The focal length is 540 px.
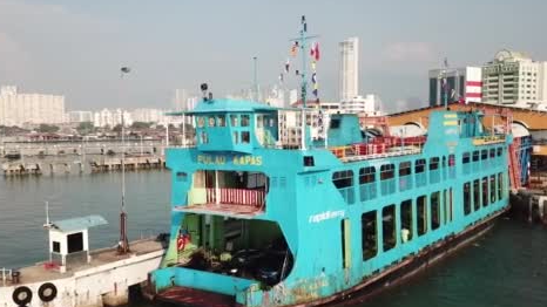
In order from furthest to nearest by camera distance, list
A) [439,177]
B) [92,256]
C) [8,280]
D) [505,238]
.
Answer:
1. [505,238]
2. [439,177]
3. [92,256]
4. [8,280]

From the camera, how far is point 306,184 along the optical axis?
18578mm

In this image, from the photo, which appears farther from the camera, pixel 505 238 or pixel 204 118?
pixel 505 238

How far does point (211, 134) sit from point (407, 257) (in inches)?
432

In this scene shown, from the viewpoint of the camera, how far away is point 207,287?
65.5ft

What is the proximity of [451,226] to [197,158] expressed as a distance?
50.4ft

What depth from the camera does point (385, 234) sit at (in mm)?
25051

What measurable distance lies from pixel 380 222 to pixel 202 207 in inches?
296

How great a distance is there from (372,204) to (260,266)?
5.24 metres

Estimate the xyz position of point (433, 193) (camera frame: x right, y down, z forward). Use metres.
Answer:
(8.17, 2.08, 27.87)

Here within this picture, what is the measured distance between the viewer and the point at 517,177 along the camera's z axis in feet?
139

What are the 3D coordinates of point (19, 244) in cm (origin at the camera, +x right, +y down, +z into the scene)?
(-1556, 557, 3221)

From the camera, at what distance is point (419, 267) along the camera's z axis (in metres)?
25.5

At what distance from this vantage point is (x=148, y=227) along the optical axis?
37278 mm

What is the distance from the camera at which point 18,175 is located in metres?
73.5

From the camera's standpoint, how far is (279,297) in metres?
18.1

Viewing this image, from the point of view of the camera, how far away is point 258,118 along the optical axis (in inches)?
788

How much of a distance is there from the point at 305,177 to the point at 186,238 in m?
6.44

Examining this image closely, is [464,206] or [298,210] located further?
[464,206]

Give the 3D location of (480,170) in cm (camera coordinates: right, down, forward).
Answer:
(1269, 106, 3363)

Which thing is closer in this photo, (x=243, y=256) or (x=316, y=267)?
(x=316, y=267)

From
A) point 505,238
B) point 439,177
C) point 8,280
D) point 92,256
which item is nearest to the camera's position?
point 8,280

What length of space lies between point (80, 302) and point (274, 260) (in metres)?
7.66
